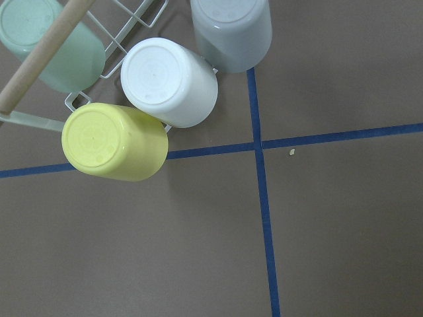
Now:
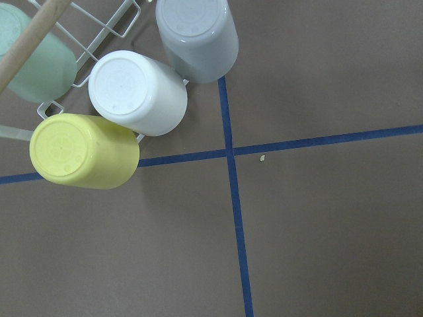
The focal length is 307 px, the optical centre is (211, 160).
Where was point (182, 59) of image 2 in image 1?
[215, 47]
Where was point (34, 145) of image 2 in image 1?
[66, 135]
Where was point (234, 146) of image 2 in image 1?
[262, 139]
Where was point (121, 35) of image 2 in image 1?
[148, 25]
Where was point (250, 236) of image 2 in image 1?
[278, 232]
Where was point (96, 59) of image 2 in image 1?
[124, 49]
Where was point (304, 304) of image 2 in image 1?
[333, 303]
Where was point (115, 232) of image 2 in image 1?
[140, 225]
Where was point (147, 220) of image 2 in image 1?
[172, 214]
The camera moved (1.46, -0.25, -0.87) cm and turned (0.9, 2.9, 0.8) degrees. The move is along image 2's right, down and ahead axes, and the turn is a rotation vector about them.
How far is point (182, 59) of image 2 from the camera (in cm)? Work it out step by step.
Same point in image 1: (215, 47)
Lens distortion: small
Without the rotation = (215, 47) rotated by (-0.9, -2.9, -0.8) degrees = (198, 52)
Disparity in x = 198 - 182 = 16 px
Pixels from centre = 198 - 211 = -13 px
Depth = (focal length × move right - pixels from centre × move ahead) / disparity = (307 × 1.46 - (-13) × (-0.87)) / 16 = (448.22 - 11.31) / 16 = 436.91 / 16 = 27.3 cm
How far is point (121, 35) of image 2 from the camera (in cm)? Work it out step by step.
Same point in image 1: (148, 25)
Lens distortion: small
Without the rotation = (148, 25) rotated by (-0.9, -2.9, -0.8) degrees = (130, 30)
Disparity in x = 130 - 121 = 9 px, too small to triangulate
Estimated depth ≈ 39.7 cm
